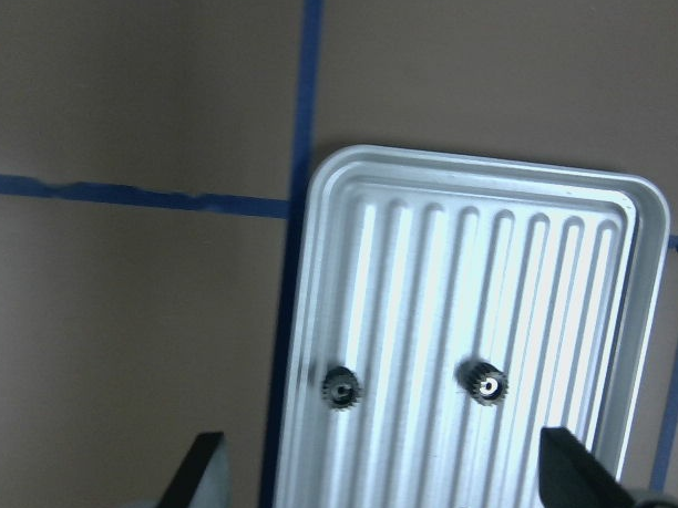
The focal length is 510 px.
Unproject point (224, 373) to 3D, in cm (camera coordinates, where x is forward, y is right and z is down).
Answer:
(28.6, -6.4, 6.7)

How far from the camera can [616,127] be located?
0.930ft

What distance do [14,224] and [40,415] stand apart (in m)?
0.105

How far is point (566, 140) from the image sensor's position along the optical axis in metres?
0.283

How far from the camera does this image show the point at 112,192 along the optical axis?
0.268m

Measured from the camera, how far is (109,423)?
11.23 inches

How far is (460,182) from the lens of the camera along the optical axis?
0.280 m

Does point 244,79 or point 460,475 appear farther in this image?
point 460,475

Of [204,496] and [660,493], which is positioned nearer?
[204,496]

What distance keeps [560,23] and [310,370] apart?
0.233 meters

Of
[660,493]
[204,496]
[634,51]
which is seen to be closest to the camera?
[204,496]

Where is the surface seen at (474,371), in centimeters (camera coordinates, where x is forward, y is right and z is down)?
(29.5, 7.8, 6.8)

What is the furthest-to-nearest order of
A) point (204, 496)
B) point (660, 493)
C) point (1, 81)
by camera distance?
point (660, 493)
point (1, 81)
point (204, 496)

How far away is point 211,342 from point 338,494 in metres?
0.117

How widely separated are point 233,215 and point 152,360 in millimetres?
92

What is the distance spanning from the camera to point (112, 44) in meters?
0.258

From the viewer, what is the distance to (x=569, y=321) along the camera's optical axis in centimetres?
29.9

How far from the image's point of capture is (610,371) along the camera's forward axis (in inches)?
12.28

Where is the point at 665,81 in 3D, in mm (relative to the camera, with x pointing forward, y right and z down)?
(282, 182, -97)

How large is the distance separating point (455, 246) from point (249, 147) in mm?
124

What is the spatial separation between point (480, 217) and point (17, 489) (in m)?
0.300

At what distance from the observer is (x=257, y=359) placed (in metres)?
0.286
